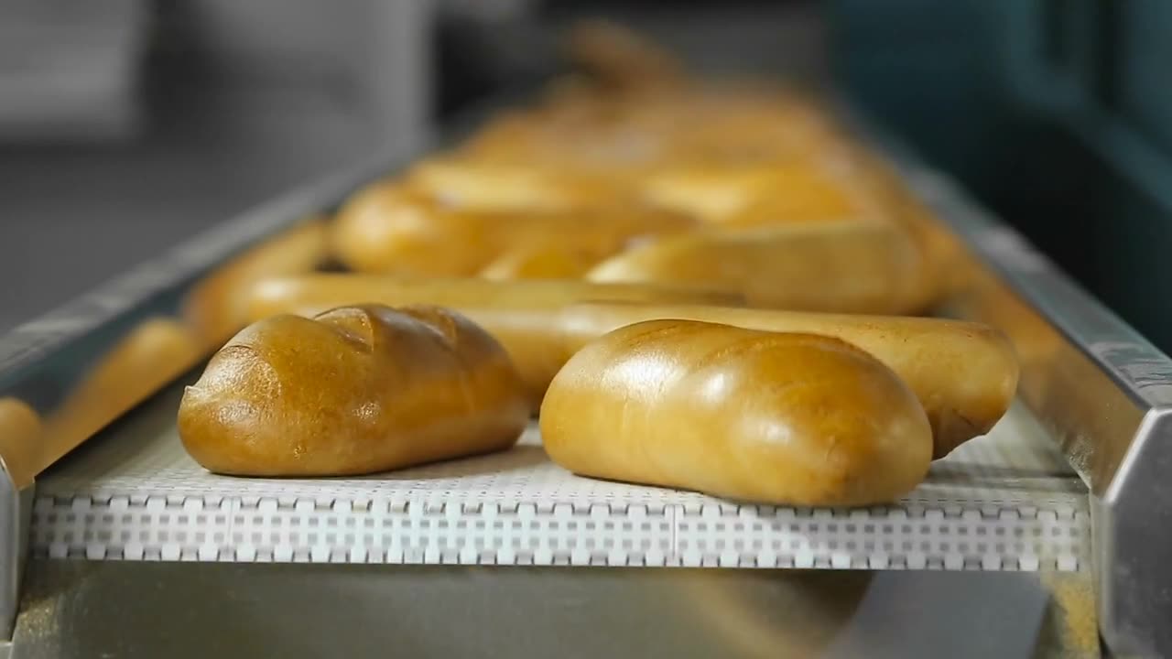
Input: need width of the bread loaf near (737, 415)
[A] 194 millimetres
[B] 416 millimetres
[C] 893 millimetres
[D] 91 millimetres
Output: D
